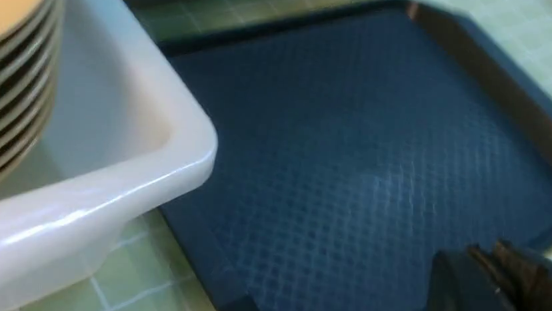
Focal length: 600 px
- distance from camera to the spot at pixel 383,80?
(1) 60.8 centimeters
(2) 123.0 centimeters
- 1
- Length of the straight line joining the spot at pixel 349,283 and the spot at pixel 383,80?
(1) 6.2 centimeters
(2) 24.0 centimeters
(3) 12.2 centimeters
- 2
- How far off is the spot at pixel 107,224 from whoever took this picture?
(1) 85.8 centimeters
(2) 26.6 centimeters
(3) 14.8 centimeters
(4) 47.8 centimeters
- 2
